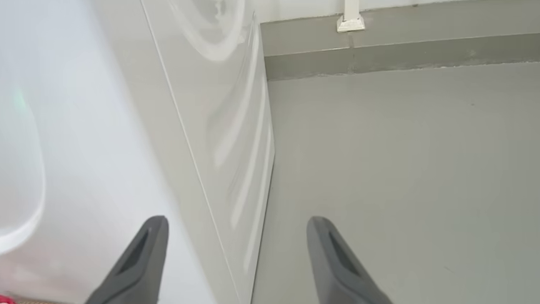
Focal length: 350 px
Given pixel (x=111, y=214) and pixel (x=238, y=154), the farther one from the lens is pixel (x=238, y=154).
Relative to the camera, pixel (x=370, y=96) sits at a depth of 86.0 cm.
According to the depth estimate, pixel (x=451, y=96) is 81.9 cm from the camera.
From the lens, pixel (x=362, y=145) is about 72.3 cm away.
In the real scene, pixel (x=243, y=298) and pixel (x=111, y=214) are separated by 24.1 cm, point to point.
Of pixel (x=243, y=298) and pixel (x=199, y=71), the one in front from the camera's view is pixel (x=199, y=71).
